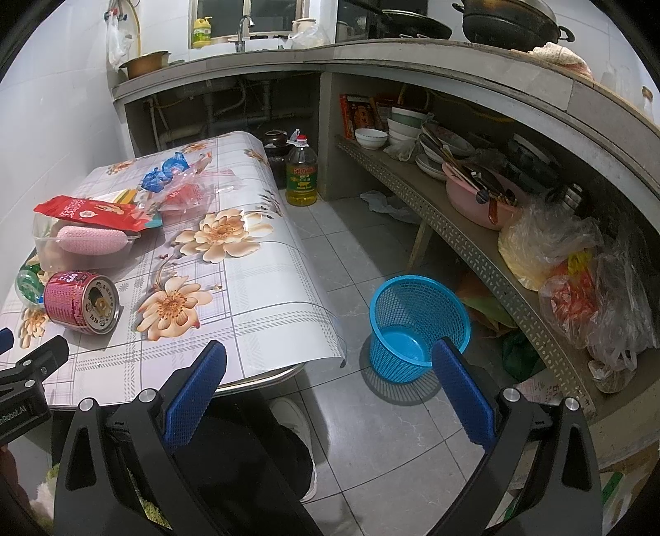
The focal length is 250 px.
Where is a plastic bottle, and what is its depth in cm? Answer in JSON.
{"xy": [301, 161], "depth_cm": 106.5}
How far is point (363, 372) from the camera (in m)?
0.661
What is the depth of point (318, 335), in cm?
21.8
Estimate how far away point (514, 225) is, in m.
0.426
